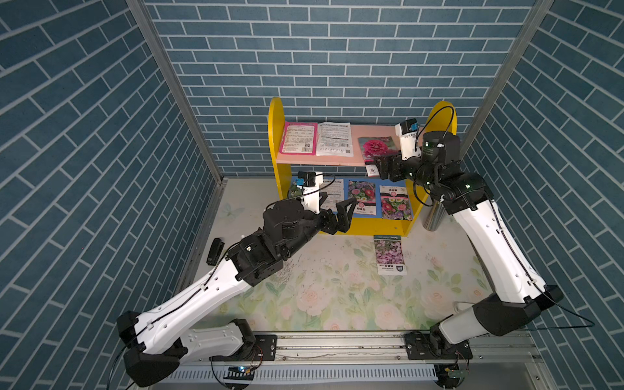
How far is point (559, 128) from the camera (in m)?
0.68
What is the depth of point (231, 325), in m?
0.64
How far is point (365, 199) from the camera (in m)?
0.96
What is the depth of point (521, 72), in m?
0.81
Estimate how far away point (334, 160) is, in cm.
72.3
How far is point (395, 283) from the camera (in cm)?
89.5
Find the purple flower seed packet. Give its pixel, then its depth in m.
(390, 260), 0.941 m
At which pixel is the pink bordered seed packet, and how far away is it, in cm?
(298, 138), 77.0 cm
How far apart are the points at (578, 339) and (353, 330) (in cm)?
59.7
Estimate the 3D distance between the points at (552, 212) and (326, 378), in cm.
81.9
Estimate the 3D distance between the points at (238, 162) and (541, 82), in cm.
120.2
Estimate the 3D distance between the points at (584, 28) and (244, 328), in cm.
120.2
